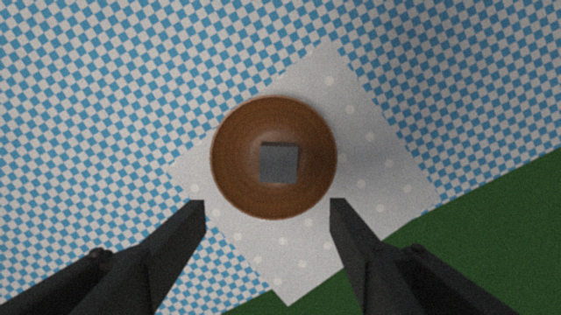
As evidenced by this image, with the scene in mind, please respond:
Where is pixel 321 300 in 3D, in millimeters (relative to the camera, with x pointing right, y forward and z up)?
(222, 1401, -780)

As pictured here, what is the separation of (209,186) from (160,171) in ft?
0.25

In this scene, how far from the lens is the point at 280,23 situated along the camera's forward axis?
349 mm

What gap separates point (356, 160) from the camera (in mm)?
384

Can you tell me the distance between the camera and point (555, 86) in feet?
1.22

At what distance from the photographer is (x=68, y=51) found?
35.1 cm

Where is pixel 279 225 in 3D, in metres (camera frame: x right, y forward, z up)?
(-0.002, 0.400, -0.106)

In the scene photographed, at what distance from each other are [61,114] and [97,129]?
0.05 metres

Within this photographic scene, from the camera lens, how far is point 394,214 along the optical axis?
0.40 meters

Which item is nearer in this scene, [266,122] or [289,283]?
[266,122]

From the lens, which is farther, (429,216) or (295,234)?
(429,216)

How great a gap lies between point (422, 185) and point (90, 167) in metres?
0.50

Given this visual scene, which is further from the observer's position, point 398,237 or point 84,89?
point 398,237

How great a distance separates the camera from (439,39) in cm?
35.7

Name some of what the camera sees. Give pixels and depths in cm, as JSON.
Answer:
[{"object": "bowl", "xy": [244, 151], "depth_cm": 37.4}, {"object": "block", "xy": [278, 162], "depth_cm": 32.9}]

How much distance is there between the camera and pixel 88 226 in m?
0.40

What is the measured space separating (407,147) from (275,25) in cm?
25.7

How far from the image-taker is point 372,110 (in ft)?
1.22
